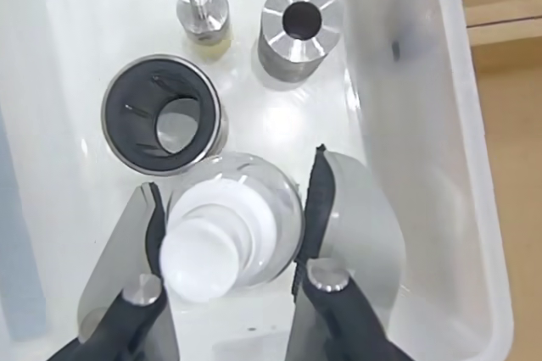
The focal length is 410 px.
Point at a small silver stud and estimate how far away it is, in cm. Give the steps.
Location: (201, 14)
Opposite edges: (177, 14), (228, 14)
Size in the image = 228 - 177 = 51 px
Actual size ≈ 2.4 cm
Depth = focal length · actual size / size in the image = 410 · 2.4 / 51 = 19.3 cm
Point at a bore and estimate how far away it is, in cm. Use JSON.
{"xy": [298, 32], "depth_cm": 18.7}
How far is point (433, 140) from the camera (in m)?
0.168
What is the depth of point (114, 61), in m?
0.238
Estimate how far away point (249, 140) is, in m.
0.240
